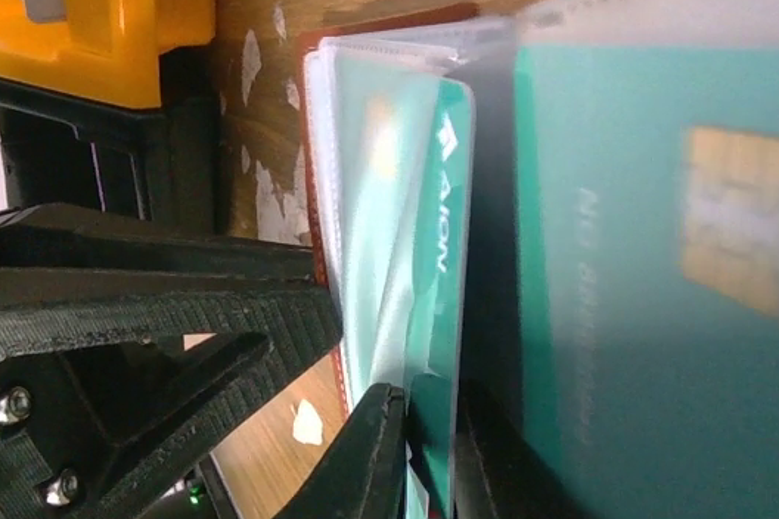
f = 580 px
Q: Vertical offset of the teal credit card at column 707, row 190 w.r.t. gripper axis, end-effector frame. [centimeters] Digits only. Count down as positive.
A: -4.8
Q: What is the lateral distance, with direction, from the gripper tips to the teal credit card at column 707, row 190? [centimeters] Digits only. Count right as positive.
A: +2.9
